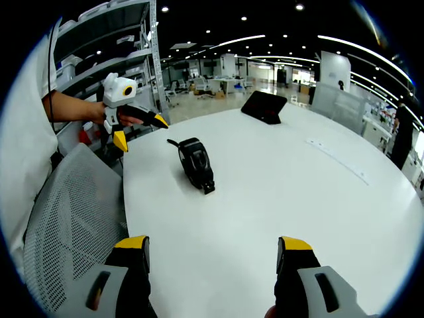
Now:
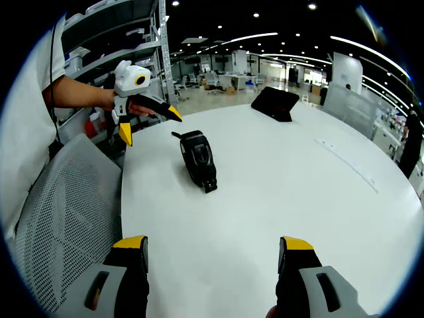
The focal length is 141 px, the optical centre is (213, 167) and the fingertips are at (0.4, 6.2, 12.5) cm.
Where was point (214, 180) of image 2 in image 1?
[212, 183]
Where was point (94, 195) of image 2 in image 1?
[97, 202]
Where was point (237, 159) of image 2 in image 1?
[232, 162]
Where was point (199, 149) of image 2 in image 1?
[198, 155]
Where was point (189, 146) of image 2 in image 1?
[188, 153]
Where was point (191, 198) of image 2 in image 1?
[190, 200]
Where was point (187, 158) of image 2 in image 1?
[185, 163]
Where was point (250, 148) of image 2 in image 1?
[243, 151]
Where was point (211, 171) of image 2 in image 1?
[208, 174]
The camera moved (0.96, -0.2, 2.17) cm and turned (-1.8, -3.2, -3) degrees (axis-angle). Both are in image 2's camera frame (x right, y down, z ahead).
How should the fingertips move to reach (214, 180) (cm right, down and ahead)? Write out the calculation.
In image 1: (212, 183)
Lens distortion: small
With the camera's turn undone = (212, 183) rotated by (1.8, 3.2, 3) degrees = (219, 179)
Shift in x = 219 - 214 = 5 px, too small to triangulate
Depth ≈ 25.0 cm
Right of the camera = (x - centre x) * depth / focal length = (214 - 213) * 25.0 / 141 = 0.2 cm
Down from the camera = (y - centre y) * depth / focal length = (180 - 167) * 25.0 / 141 = 2.3 cm
Offset = (right, down, depth) - fingertips = (0.2, 2.3, 25.0) - (0.4, 6.2, 12.5) = (-0.2, -3.9, 12.5) cm
Is that point where the fingertips would close? no
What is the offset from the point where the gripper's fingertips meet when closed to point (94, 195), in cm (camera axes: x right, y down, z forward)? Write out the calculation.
In image 1: (97, 202)
Lens distortion: too large to triangulate
Depth ≈ 20.0 cm
Right of the camera ≈ -23.7 cm
Down from the camera ≈ 5.4 cm
Offset = (right, down, depth) - fingertips = (-23.7, 5.4, 20.0) - (0.4, 6.2, 12.5) = (-24.1, -0.8, 7.5) cm
Is that point where the fingertips would close? no
